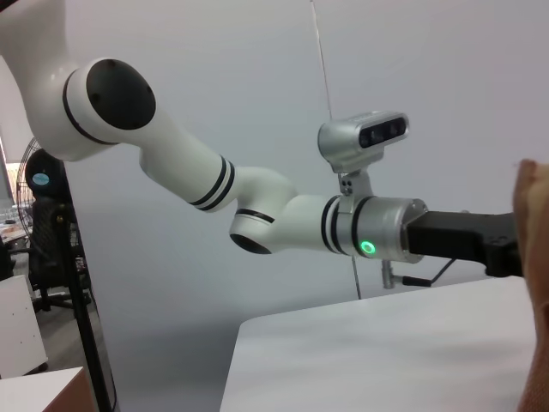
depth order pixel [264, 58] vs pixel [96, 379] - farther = pixel [96, 379]
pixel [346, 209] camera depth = 0.526 metres
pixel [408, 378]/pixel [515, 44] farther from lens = pixel [515, 44]
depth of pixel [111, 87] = 0.448 metres
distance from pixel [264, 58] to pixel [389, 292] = 0.420 metres
